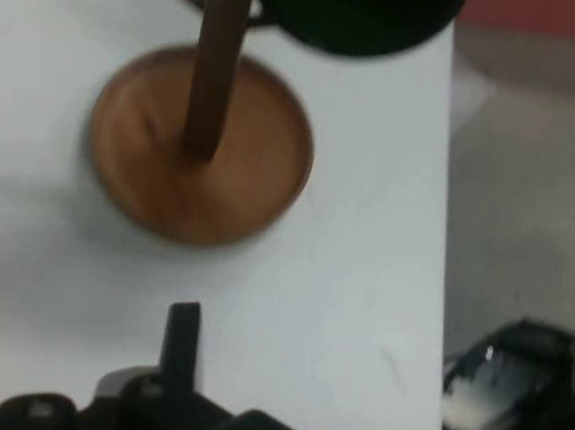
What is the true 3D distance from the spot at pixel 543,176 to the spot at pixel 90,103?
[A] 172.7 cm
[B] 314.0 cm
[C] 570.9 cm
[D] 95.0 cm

D

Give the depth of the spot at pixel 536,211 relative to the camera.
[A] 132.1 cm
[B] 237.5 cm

A

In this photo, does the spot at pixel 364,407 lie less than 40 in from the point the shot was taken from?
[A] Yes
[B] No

A

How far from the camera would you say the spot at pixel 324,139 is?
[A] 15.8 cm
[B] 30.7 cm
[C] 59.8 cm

C

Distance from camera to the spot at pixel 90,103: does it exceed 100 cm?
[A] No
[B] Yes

A

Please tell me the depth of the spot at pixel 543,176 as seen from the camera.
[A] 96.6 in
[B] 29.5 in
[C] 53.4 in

C

